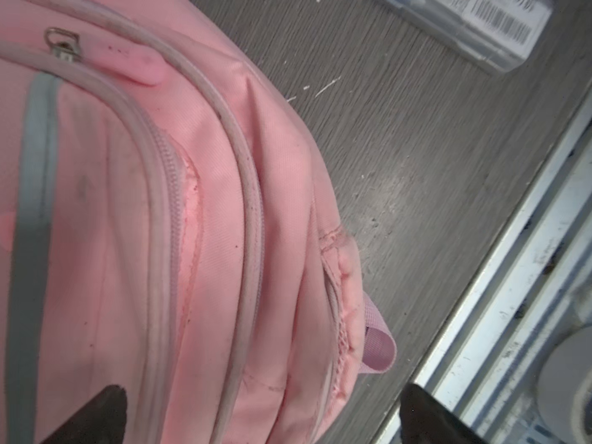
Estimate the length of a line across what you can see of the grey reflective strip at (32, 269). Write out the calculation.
Real size ≈ 1.4 cm
Opposite edges: (11, 268), (47, 271)
Size in the image = √((47 - 11)² + (271 - 268)²) = 36 px
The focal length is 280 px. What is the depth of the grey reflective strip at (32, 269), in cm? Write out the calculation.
Depth = focal length · real size / size in the image = 280 · 1.4 / 36 = 10.9 cm
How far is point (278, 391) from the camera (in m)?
0.14
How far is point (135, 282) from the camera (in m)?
0.10
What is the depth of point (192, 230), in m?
0.11
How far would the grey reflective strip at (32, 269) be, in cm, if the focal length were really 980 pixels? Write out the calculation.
Depth = focal length · real size / size in the image = 980 · 1.4 / 36 = 38.1 cm
